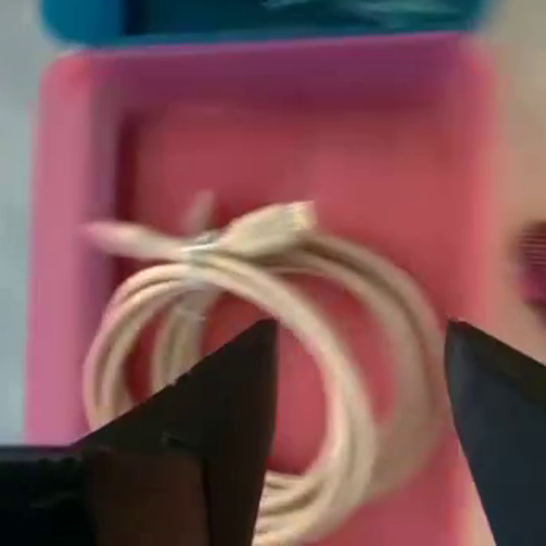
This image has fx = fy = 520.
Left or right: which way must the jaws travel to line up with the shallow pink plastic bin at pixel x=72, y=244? Left, I think.
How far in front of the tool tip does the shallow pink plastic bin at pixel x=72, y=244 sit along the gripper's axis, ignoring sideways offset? Estimated 12.8 cm.
